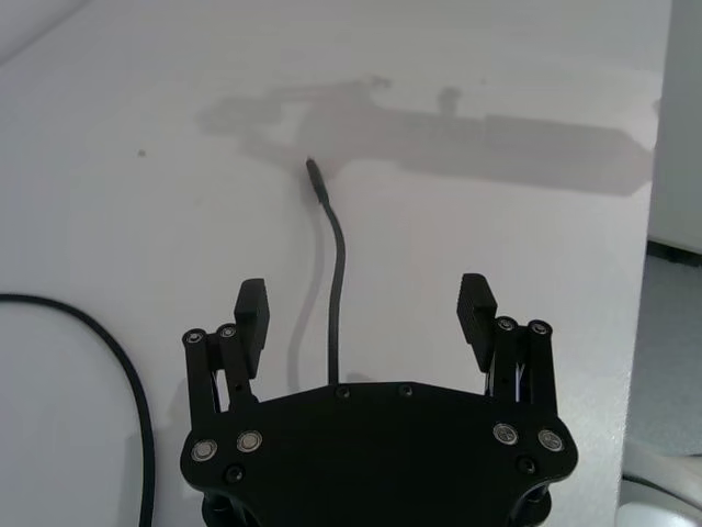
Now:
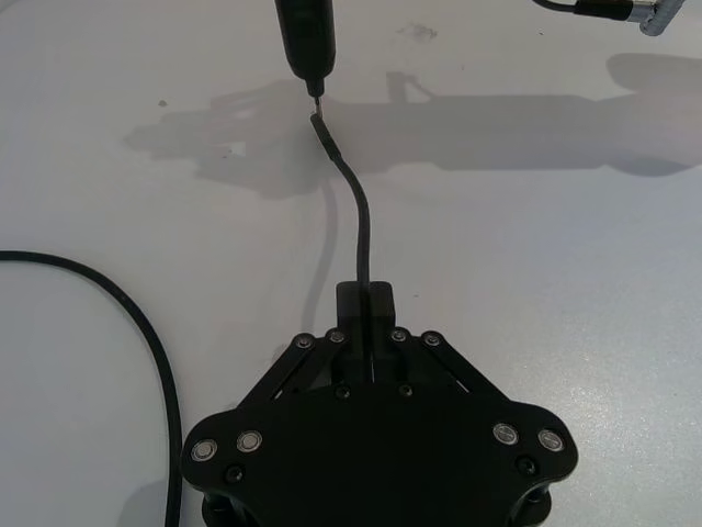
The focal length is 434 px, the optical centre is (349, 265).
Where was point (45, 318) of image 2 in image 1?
[35, 357]
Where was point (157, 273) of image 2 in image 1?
[139, 315]
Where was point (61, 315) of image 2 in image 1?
[50, 354]
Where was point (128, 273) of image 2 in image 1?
[113, 315]
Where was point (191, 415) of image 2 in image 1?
[165, 447]
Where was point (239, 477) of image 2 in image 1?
on the gripper
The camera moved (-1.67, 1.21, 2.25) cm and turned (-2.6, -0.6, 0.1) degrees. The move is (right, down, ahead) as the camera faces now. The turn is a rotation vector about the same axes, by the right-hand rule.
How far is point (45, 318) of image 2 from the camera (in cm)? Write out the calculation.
Same point in image 1: (35, 357)
Lens distortion: small
Corrected for the turn = (35, 357) rotated by (2.6, 0.6, -0.1) degrees = (45, 337)
Parallax in y = 337 - 318 = 19 px
Pixels from centre = 337 - 265 = 72 px
Depth = (focal length * move down - pixels from centre * move ahead) / parallax = (434 * 1.21 - 72 * 2.25) / 19 = (525.14 - 162) / 19 = 363.14 / 19 = 19.1 cm
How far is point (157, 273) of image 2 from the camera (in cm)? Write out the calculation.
Same point in image 1: (139, 315)
Lens distortion: small
Corrected for the turn = (139, 315) rotated by (2.6, 0.6, -0.1) degrees = (146, 295)
Parallax in y = 295 - 273 = 22 px
Pixels from centre = 295 - 265 = 30 px
Depth = (focal length * move down - pixels from centre * move ahead) / parallax = (434 * 1.21 - 30 * 2.25) / 22 = (525.14 - 67.5) / 22 = 457.64 / 22 = 20.8 cm
